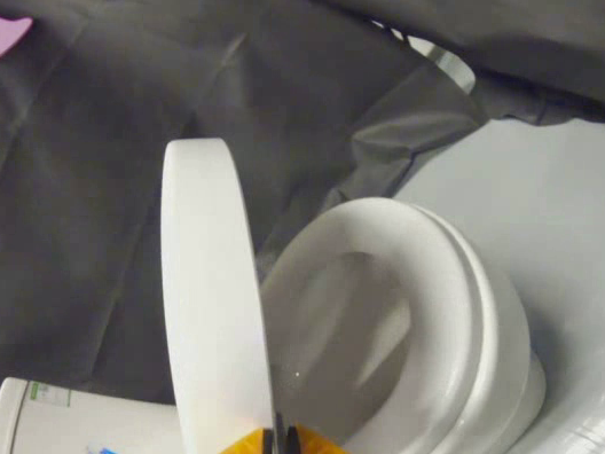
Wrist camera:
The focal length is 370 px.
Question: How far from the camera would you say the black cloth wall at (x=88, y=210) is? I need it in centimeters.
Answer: 81.9 centimeters

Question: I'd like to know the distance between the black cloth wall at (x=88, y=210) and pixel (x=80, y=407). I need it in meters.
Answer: 0.572 meters

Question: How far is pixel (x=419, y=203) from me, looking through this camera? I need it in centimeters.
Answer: 95.9 centimeters

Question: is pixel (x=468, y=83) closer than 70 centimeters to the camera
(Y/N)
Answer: N

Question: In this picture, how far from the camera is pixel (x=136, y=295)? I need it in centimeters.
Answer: 93.3 centimeters

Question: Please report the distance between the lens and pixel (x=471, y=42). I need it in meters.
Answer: 0.574 meters

